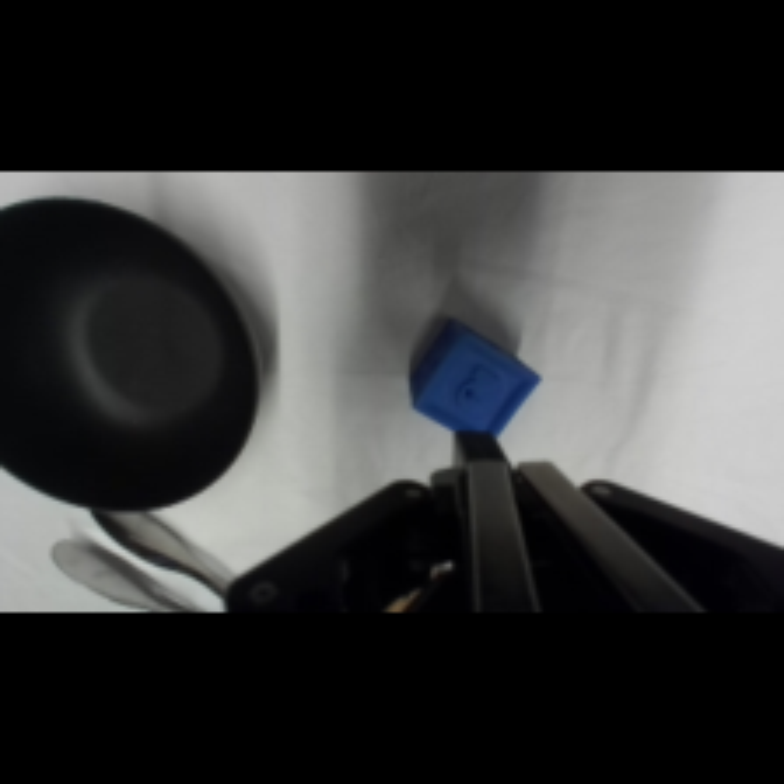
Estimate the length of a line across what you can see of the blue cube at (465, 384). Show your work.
True size ≈ 5.6 cm
Edge pixels: (441, 422), (493, 343)
Size in the image = √((493 − 441)² + (422 − 343)²) = 95 px
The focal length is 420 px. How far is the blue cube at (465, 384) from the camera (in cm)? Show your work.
Distance from the camera = focal length × true size / size in the image = 420 × 5.6 / 95 = 24.8 cm
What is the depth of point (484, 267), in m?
0.275
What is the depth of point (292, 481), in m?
0.319
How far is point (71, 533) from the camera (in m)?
0.330
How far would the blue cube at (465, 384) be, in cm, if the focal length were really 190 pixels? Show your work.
Distance from the camera = focal length × true size / size in the image = 190 × 5.6 / 95 = 11.2 cm
